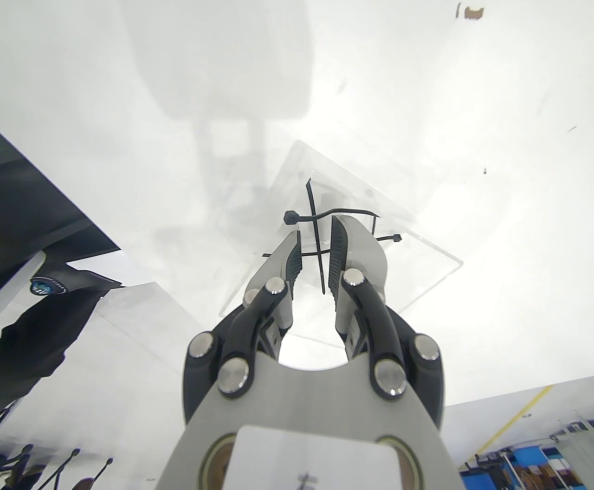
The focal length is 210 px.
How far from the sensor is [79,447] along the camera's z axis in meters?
2.045

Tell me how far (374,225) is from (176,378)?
2.034 meters

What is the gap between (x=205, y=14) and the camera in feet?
0.260

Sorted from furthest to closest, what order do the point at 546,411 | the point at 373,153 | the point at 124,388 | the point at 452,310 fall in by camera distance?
the point at 546,411 → the point at 124,388 → the point at 452,310 → the point at 373,153

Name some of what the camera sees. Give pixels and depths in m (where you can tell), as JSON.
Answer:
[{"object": "table", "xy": [441, 116], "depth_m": 0.105}, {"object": "clear plate", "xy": [418, 264]}]

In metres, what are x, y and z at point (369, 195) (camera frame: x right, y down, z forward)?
(0.033, -0.020, 0.127)

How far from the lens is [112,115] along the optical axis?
0.310 feet

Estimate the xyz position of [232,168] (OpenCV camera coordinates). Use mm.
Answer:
(-44, -33, 112)

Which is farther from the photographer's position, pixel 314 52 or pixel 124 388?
pixel 124 388

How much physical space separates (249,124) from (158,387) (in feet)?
7.274

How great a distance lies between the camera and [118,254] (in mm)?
498

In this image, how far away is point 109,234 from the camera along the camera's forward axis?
0.414 feet

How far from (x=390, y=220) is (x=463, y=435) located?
4532mm

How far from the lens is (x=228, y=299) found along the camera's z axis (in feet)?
0.549

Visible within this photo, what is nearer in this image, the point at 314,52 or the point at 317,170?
the point at 314,52

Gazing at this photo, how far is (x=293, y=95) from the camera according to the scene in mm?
96

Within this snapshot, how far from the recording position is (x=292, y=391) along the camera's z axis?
55 mm

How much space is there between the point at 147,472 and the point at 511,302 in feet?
14.487
